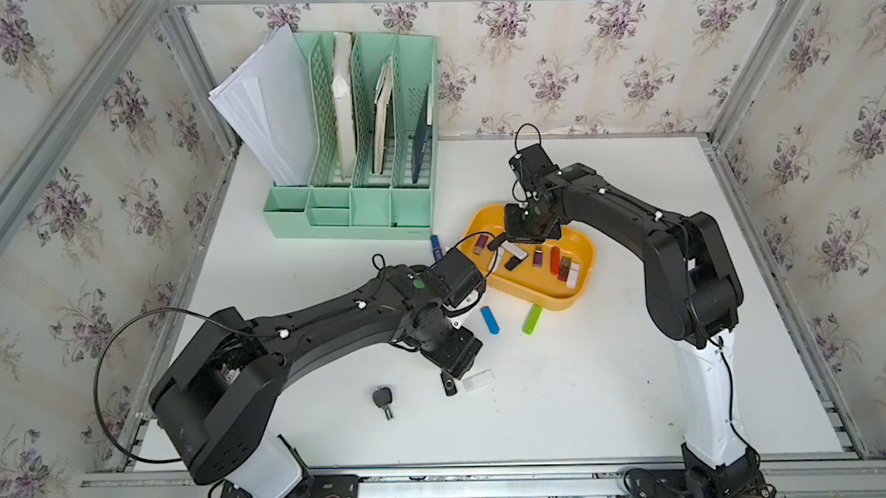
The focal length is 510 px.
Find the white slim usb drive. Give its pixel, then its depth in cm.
(520, 369), 88.2 cm
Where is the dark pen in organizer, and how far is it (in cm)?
(415, 171), 112.2 cm
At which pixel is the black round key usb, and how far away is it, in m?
(381, 397), 0.815 m
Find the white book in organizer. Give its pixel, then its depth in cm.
(346, 160), 107.5 cm
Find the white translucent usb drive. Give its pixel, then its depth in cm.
(481, 378), 86.7 cm
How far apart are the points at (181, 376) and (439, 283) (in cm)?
31.8
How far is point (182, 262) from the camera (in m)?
1.060
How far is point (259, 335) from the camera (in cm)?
47.1
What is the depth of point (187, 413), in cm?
44.8
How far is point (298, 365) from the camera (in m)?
0.468
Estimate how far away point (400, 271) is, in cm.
63.4
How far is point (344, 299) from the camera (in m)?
0.556
